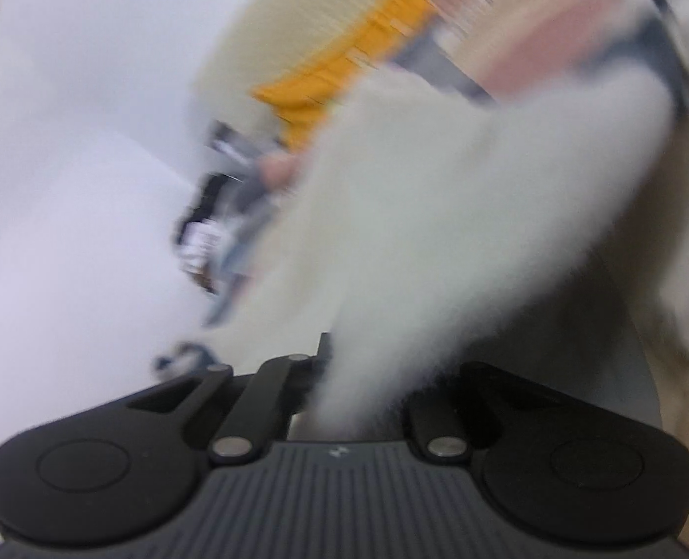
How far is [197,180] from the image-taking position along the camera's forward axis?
5.655 ft

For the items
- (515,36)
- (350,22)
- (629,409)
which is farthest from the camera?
(350,22)

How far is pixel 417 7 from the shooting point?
761 mm

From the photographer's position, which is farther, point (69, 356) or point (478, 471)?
point (69, 356)

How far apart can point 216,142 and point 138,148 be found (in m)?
0.513

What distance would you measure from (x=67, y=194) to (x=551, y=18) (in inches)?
67.85

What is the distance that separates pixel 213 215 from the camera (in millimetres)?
1433

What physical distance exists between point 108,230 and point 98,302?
13.53 inches

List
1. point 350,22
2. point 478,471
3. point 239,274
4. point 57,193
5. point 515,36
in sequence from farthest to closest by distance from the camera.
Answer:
point 57,193 > point 350,22 > point 239,274 > point 515,36 > point 478,471

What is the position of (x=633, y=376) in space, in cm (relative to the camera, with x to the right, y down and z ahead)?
(14.1, 5.1, 13.2)

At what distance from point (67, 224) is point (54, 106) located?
719 millimetres

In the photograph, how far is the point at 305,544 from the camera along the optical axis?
39 millimetres

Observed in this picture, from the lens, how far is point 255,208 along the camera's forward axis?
3.038 ft

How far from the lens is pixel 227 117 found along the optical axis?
1.321 meters

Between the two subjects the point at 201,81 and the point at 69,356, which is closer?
the point at 69,356

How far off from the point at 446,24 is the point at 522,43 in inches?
11.11

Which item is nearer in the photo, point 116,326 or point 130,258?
point 116,326

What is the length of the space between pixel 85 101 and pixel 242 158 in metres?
1.009

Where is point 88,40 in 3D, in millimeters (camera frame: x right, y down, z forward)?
(-1246, -1127, 1141)

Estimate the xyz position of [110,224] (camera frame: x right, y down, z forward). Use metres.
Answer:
(-1.013, -0.222, 1.327)

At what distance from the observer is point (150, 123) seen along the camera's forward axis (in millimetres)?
1493

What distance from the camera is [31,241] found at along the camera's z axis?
1.019m

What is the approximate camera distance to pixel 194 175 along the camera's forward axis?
5.587 ft
